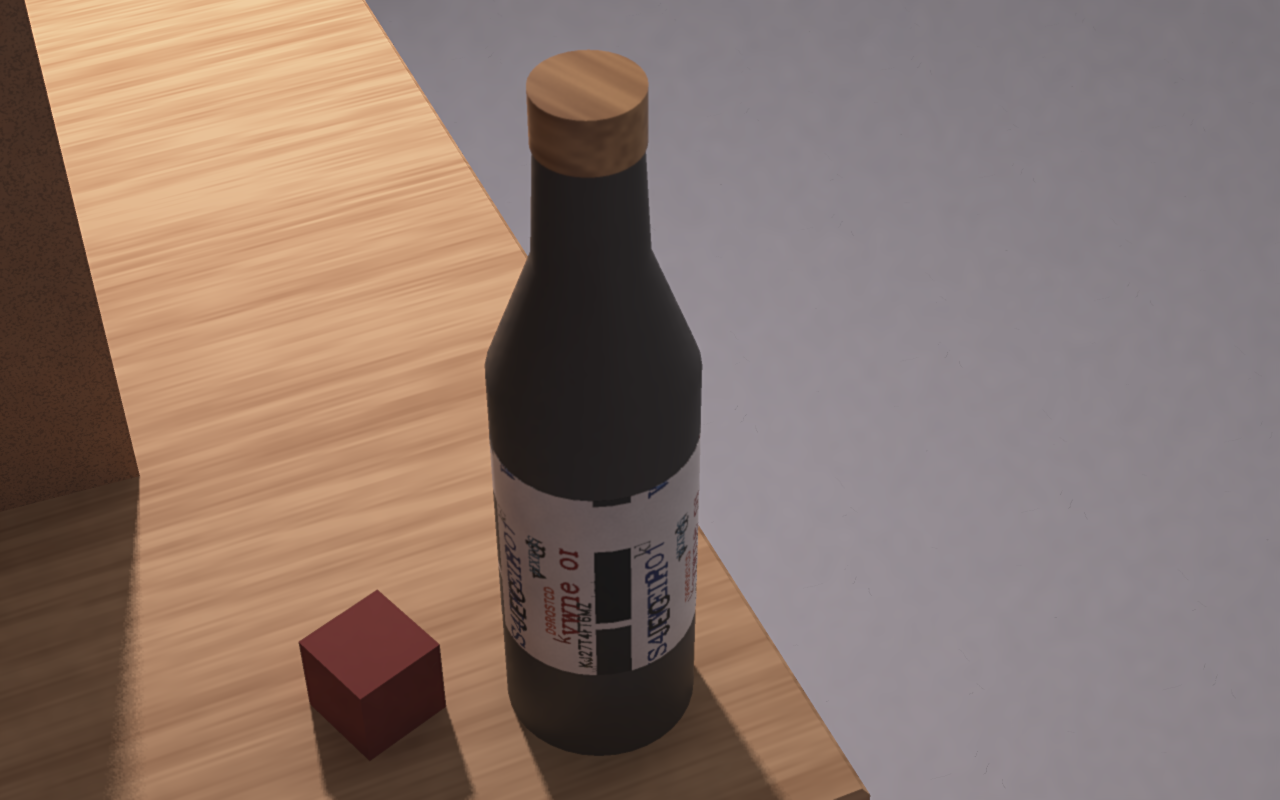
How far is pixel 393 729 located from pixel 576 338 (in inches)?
6.68

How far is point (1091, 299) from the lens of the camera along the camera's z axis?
176.1 cm

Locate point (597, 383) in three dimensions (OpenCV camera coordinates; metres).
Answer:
(-0.011, -0.004, 0.536)

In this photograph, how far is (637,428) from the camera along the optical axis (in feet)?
1.785

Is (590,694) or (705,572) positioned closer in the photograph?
(590,694)

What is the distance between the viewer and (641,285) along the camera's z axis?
53.2cm

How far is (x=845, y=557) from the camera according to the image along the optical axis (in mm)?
1546

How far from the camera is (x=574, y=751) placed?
0.638 m

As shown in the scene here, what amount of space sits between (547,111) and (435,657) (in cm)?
20.9

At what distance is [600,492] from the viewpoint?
55.7cm

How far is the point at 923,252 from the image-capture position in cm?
180.7

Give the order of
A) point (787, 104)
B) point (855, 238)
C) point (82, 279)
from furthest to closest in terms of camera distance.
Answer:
point (787, 104) > point (855, 238) > point (82, 279)

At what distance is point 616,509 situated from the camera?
0.562m

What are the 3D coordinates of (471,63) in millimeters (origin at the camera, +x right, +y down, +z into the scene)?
(-166, -332, 2019)

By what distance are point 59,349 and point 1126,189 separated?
1.366 m

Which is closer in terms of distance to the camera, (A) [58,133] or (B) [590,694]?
(B) [590,694]

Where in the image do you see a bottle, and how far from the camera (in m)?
[594, 430], 0.542 m

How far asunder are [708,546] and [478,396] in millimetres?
112
